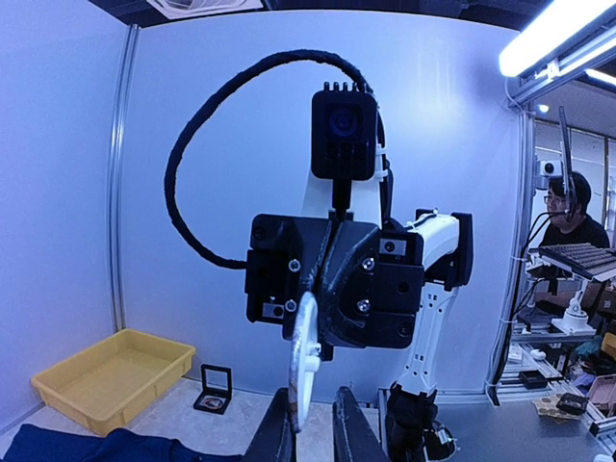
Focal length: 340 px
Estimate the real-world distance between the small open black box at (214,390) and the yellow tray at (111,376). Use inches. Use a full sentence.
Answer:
Between the small open black box at (214,390) and the yellow tray at (111,376), the distance is 10.7 in.
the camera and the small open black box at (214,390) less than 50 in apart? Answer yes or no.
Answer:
Yes
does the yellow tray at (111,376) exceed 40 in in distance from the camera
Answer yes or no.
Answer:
No
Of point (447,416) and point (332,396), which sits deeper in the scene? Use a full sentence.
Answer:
Seen from the camera, of point (447,416) and point (332,396) the further one is point (332,396).
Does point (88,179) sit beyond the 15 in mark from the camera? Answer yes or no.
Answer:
Yes
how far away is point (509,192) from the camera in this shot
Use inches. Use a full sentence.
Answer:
Point (509,192) is at a depth of 27.1 in.
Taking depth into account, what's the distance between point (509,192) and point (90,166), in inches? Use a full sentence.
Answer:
distance from point (509,192) to point (90,166) is roughly 39.8 in
